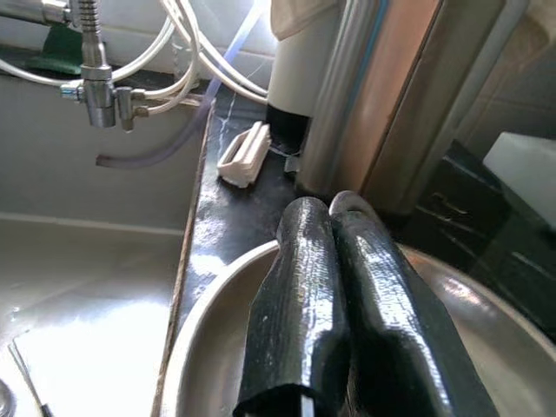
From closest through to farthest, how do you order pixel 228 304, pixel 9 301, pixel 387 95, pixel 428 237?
pixel 228 304 → pixel 387 95 → pixel 428 237 → pixel 9 301

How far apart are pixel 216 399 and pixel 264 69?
40.6 cm

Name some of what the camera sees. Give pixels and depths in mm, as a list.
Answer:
- shallow metal bowl (209, 330): 161 mm

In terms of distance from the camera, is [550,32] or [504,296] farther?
[550,32]

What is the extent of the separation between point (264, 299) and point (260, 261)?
13.6cm

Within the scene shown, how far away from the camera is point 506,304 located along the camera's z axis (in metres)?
0.188

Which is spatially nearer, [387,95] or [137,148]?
[387,95]

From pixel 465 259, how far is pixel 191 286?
0.219 m

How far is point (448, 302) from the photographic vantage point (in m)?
0.192

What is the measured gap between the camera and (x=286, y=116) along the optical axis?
0.383 m

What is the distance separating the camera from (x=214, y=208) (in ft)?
0.899

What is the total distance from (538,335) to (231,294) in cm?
15.9

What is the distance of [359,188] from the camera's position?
0.291 m

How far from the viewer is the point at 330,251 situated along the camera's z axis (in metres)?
0.068

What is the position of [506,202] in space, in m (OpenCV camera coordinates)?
(0.251, 0.000, 0.379)

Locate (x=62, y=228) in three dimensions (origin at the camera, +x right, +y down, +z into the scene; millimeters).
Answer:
(-332, 39, 531)

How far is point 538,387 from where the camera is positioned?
165mm

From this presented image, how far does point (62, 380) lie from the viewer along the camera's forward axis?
0.369m
